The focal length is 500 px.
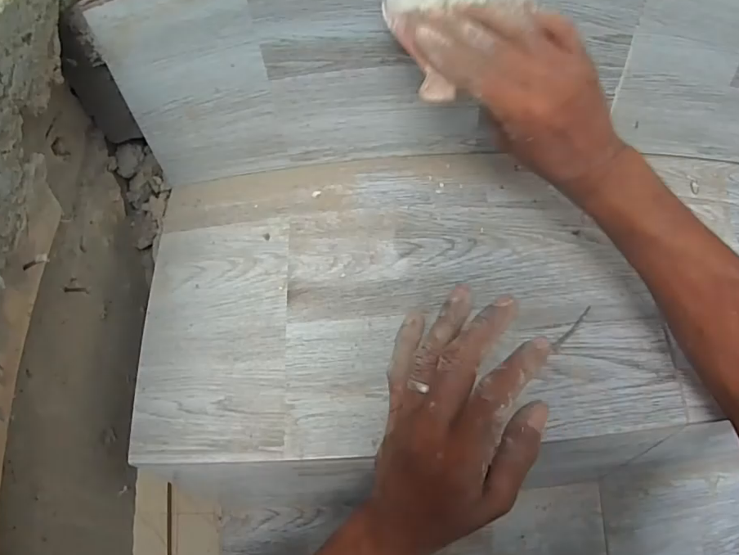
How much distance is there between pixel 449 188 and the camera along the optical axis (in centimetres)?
42.0

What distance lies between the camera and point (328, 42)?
0.34m

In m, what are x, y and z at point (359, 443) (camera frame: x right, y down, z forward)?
(-0.006, 0.105, 0.307)

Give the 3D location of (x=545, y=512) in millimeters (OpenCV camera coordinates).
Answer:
(183, 232, 448)

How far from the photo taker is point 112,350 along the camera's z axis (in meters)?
0.40

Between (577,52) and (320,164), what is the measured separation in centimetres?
25.2

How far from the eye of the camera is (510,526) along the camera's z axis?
445mm

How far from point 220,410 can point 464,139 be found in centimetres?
30.1

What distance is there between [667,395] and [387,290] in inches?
8.71

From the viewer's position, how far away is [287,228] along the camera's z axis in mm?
407

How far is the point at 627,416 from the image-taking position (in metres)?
0.30

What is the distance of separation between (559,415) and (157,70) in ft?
1.25

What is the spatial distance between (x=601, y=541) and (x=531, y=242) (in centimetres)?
31.7

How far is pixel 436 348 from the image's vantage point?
0.26 m

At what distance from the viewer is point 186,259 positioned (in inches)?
15.85

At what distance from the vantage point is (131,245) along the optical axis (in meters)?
0.45

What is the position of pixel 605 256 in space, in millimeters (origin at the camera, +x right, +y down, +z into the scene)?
(190, -22, 376)

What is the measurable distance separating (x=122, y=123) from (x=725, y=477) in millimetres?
738

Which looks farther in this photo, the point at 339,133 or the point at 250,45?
the point at 339,133
